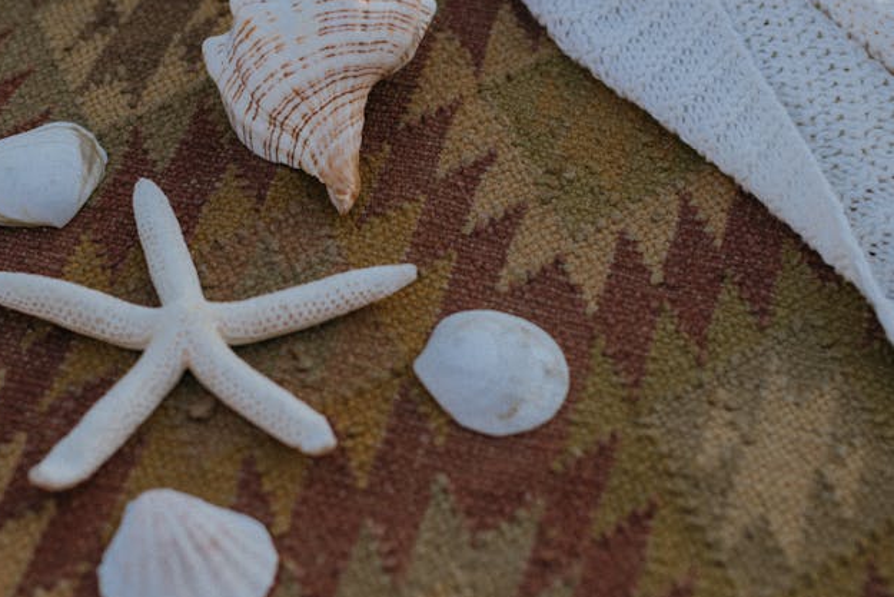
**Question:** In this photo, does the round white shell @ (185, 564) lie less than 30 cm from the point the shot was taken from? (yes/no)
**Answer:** No.

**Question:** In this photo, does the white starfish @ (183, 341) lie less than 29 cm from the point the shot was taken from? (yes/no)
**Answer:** No.

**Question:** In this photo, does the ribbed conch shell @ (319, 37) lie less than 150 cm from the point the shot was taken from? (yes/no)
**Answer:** Yes.

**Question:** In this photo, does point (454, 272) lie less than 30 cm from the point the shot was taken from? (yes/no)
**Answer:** No.

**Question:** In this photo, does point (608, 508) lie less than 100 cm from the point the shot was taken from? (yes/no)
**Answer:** Yes.

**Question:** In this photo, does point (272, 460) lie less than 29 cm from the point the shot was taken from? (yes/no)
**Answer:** No.

